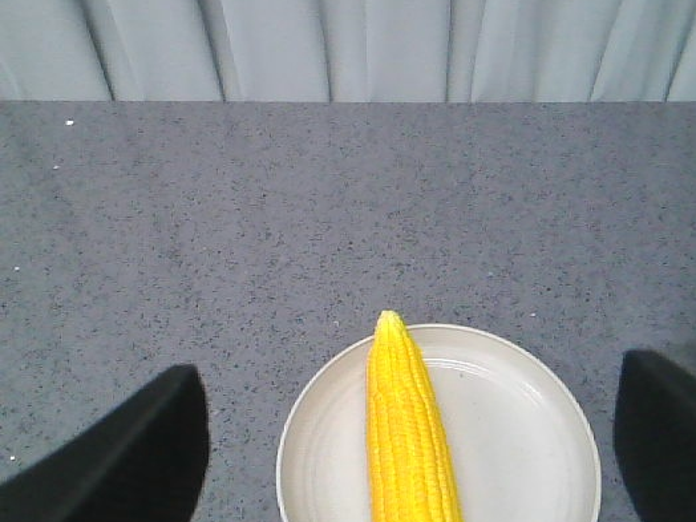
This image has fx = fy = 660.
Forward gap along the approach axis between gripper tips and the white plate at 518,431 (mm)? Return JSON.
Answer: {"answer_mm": 256}
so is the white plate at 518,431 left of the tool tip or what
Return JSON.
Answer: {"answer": false}
